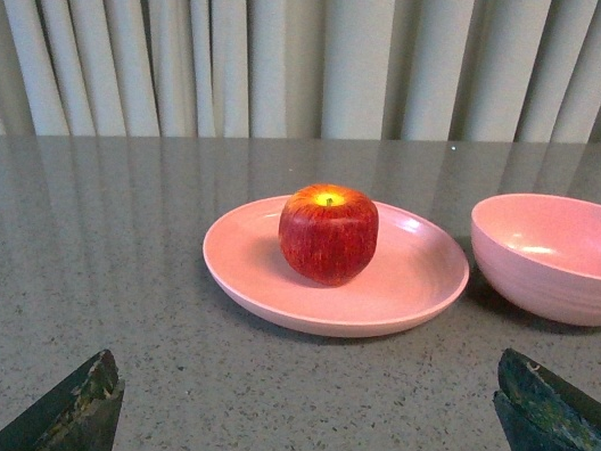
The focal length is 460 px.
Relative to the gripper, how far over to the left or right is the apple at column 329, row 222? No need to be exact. 4 cm right.
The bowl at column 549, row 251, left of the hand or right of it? Right.
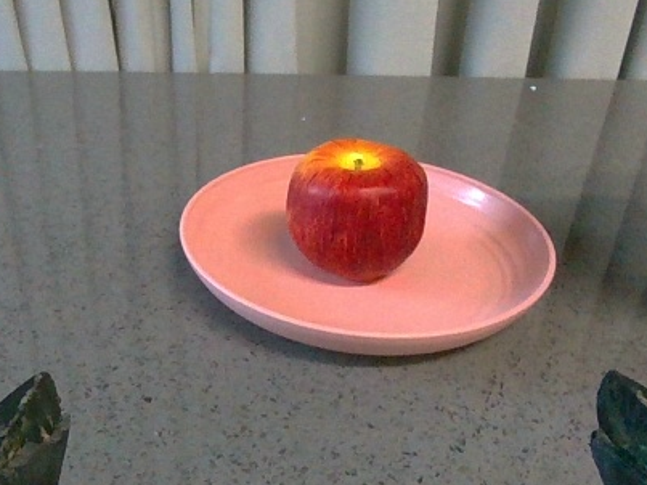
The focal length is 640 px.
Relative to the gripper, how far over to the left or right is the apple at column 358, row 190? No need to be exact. 4 cm right.
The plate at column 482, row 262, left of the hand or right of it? Right.
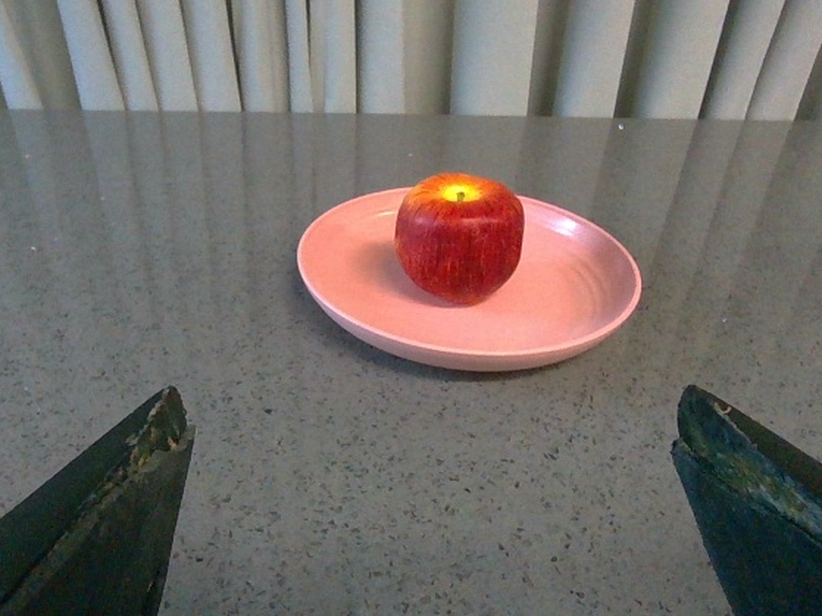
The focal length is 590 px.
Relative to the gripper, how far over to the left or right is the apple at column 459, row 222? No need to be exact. 4 cm right.
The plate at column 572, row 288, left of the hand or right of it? Right.
